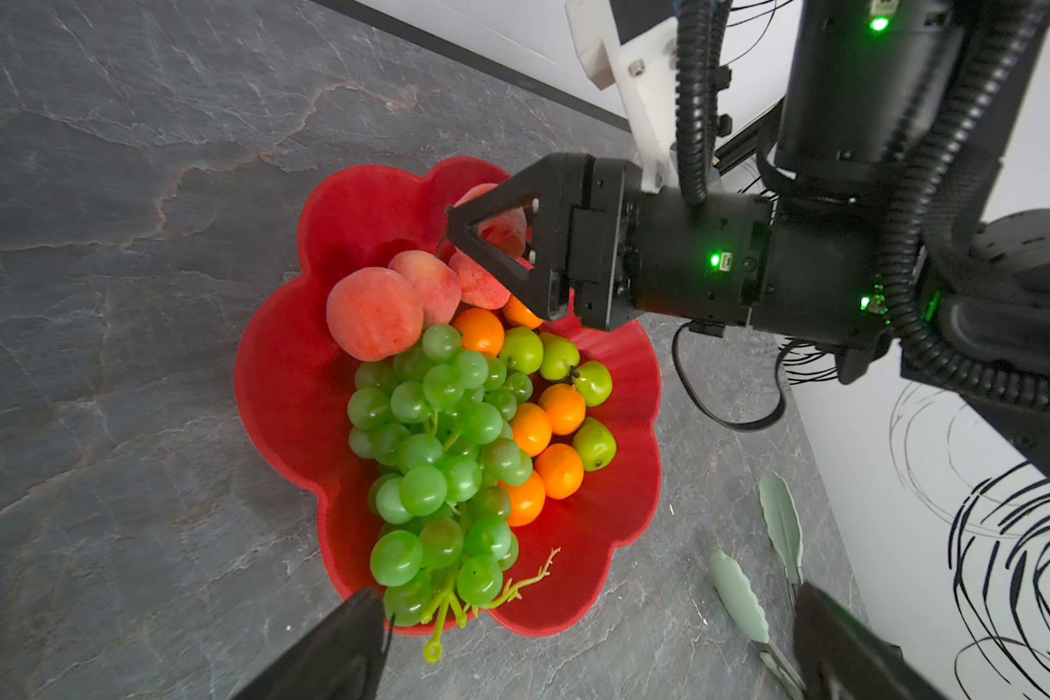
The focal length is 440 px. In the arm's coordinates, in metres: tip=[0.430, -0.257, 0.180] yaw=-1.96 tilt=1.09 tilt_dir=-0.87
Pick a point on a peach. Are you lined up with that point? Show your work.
Peach: pixel (375, 315)
Where the gripper would land, going straight down: (394, 597)
Error right in the image ≈ -0.027 m
Error up in the image ≈ 0.107 m
Image right, in the arm's axes = (cos(yaw), sin(yaw)) = (cos(-1.96), sin(-1.96)) = (-0.379, -0.925)
Image up, in the arm's axes = (-sin(yaw), cos(yaw)) = (0.925, -0.379)
Move = error right × image right + error up × image up = -0.027 × (-0.379, -0.925) + 0.107 × (0.925, -0.379) = (0.109, -0.016) m
Goal = tip + move = (0.430, -0.257) + (0.109, -0.016) = (0.539, -0.273) m
Distance to move = √(0.109² + (-0.016)²) = 0.110 m
Lined up (within 0.02 m)? 0.110 ≥ 0.02, so no
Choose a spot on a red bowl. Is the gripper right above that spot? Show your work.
Red bowl: pixel (375, 214)
Where the gripper would land, going straight down: (394, 597)
Error right in the image ≈ -0.034 m
Error up in the image ≈ 0.170 m
Image right, in the arm's axes = (cos(yaw), sin(yaw)) = (cos(-1.96), sin(-1.96)) = (-0.379, -0.925)
Image up, in the arm's axes = (-sin(yaw), cos(yaw)) = (0.925, -0.379)
Move = error right × image right + error up × image up = -0.034 × (-0.379, -0.925) + 0.170 × (0.925, -0.379) = (0.170, -0.033) m
Goal = tip + move = (0.430, -0.257) + (0.170, -0.033) = (0.600, -0.290) m
Distance to move = √(0.170² + (-0.033)²) = 0.173 m
Lined up (within 0.02 m)? 0.173 ≥ 0.02, so no
